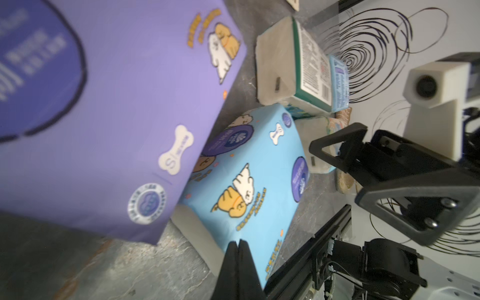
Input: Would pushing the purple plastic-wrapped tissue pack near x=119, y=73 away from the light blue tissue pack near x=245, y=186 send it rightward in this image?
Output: no
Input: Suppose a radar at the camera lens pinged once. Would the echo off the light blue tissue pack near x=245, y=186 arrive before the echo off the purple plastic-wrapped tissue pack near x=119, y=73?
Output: no
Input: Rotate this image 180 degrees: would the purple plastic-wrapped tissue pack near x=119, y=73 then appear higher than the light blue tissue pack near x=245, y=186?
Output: no
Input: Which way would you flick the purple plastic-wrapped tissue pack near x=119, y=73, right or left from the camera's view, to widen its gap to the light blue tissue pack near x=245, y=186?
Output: left
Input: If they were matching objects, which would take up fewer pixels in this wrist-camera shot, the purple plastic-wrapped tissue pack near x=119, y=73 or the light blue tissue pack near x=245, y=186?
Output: the light blue tissue pack
